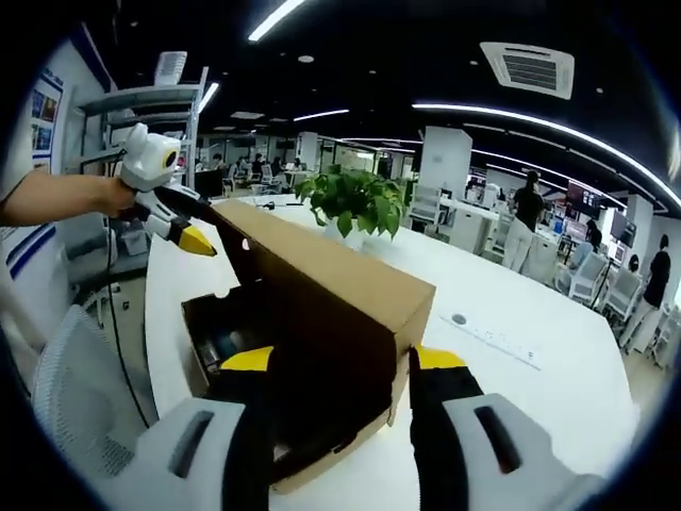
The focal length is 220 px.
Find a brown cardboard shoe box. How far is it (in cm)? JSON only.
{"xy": [213, 341], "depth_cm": 29.3}
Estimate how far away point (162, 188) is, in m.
0.23
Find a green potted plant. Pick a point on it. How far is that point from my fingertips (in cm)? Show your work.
Where the fingertips would meet: at (360, 343), depth ≈ 12.8 cm
Green potted plant: at (356, 202), depth ≈ 66.6 cm
Forward = object depth - fingertip depth = 66.6 - 12.8 = 53.8 cm
Right of the fingertips ≈ 3.6 cm
Down from the fingertips ≈ -20.3 cm
Total distance = √(forward² + right² + down²) = √(53.8² + 3.6² + (-20.3)²) = 57.6 cm
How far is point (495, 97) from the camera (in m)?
2.33
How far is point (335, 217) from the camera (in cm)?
71.2
